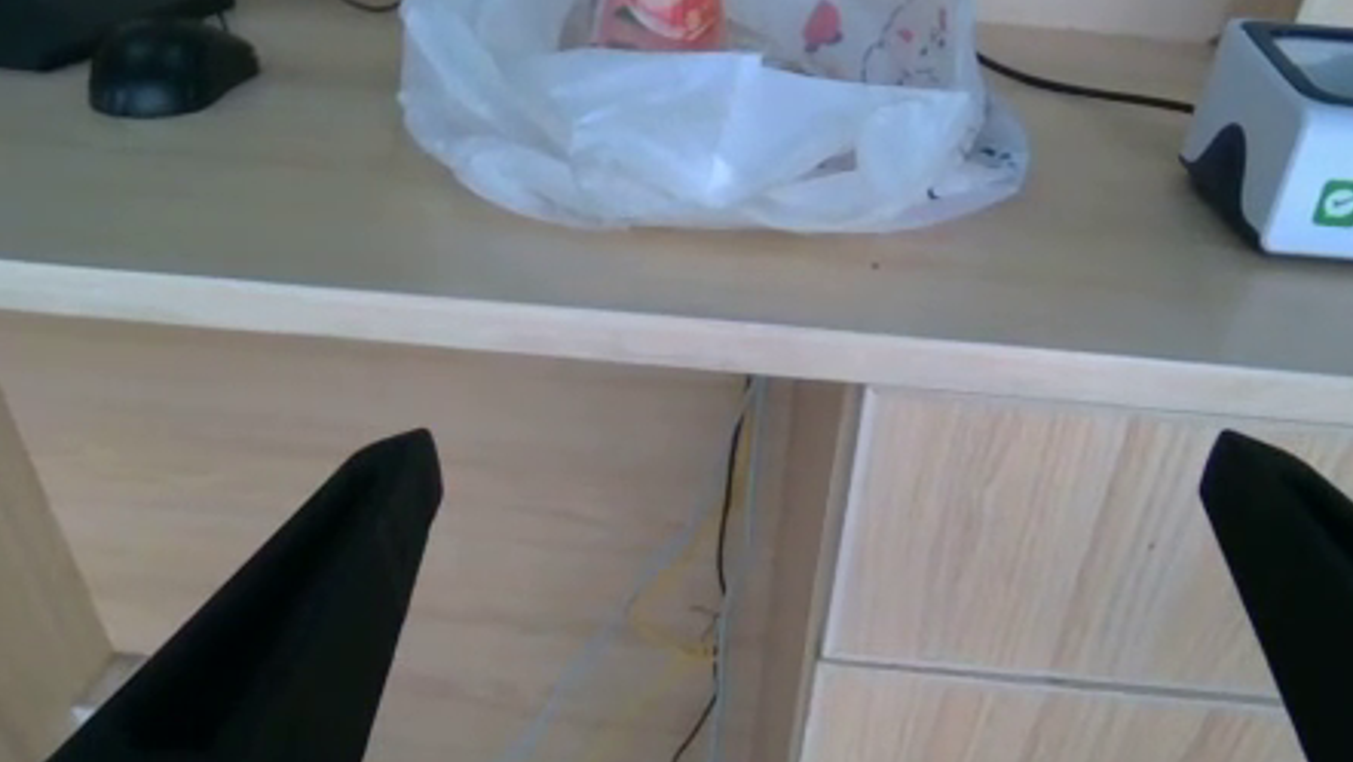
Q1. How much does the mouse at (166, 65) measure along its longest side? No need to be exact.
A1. 7 cm

